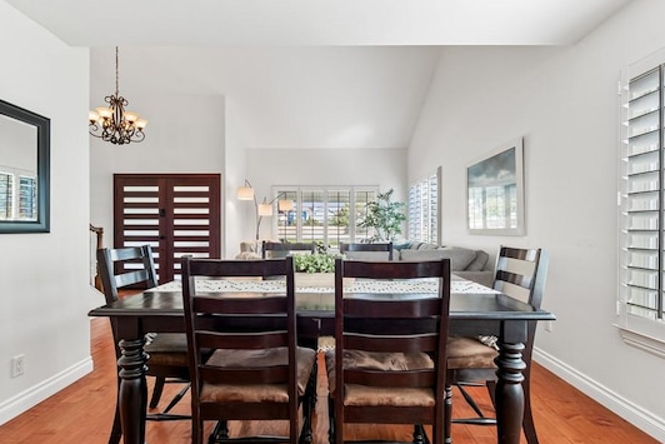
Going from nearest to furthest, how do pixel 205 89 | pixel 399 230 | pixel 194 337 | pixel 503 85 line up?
pixel 194 337 < pixel 503 85 < pixel 205 89 < pixel 399 230

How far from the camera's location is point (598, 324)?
237cm

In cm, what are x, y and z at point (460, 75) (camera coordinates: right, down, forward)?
(165, -189, 479)

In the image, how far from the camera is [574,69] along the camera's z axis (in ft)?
8.56

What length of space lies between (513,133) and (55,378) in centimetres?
414

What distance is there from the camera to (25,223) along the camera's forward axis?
221 centimetres

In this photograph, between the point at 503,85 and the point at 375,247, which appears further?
the point at 503,85

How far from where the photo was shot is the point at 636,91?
206 cm

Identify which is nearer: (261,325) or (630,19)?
(261,325)

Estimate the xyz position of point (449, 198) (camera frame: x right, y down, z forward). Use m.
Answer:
(1.64, -0.34, 5.21)

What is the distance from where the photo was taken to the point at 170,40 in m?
2.50

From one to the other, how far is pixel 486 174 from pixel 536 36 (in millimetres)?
1689

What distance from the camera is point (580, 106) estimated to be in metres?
2.54

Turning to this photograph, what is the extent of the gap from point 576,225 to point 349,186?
543 cm

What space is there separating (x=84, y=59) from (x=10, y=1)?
0.69 meters

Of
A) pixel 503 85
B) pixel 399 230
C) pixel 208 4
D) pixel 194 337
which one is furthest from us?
pixel 399 230

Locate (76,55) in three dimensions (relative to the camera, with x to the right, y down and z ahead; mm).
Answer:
(-1878, -1221, 2679)

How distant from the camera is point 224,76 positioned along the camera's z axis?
5769 millimetres

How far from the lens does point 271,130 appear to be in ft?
23.6

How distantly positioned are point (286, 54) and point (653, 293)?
5.13 m

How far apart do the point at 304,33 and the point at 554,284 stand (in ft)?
8.49

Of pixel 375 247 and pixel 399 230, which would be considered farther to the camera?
pixel 399 230

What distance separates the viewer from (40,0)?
6.72ft
